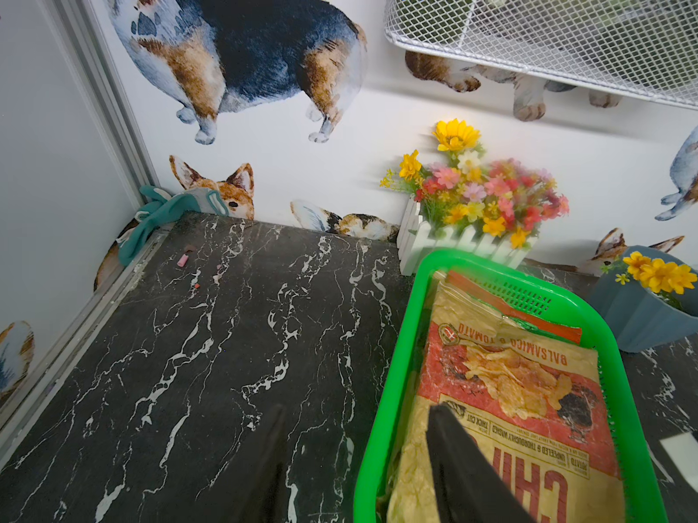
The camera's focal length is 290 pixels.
Which way must you shift to be aligned with the basket at (x=535, y=297): left or right?
Right.
In gripper-forward terms, how far away is the basket at (x=535, y=297) from the tips? Use cm. Round it.
30 centimeters.
